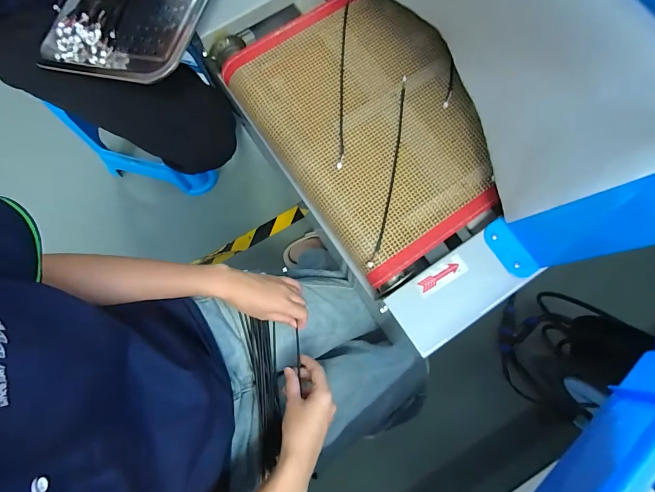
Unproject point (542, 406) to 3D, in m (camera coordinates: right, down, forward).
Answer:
(0.554, 0.413, 0.877)

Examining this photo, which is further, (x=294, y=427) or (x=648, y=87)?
(x=294, y=427)

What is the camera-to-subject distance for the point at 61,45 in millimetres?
535

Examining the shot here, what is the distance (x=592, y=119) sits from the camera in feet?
0.945

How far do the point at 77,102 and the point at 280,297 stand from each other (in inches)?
19.78

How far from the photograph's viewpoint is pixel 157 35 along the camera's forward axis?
0.491 meters

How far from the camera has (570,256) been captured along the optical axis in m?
0.377

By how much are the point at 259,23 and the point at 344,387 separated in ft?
1.889

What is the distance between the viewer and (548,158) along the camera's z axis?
36.1cm

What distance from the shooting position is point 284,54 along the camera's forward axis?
0.501m

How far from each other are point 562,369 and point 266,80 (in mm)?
957

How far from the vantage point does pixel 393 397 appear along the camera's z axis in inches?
21.09

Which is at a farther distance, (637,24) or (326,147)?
(326,147)

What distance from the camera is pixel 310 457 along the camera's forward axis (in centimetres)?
37.8

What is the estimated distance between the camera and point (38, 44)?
52.4 centimetres

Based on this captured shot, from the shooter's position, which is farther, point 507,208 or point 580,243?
point 507,208

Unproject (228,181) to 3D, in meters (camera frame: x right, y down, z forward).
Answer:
(-0.402, -0.261, 1.375)

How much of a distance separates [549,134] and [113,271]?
1.638ft

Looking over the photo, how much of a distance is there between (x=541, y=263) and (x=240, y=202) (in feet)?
3.878

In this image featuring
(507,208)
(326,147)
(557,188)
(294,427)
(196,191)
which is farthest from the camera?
(196,191)

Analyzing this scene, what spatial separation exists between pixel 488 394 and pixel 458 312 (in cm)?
71.2

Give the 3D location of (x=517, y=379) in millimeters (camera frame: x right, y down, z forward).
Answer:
(527, 369, 941)

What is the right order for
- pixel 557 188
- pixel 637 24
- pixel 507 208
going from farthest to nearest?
1. pixel 507 208
2. pixel 557 188
3. pixel 637 24
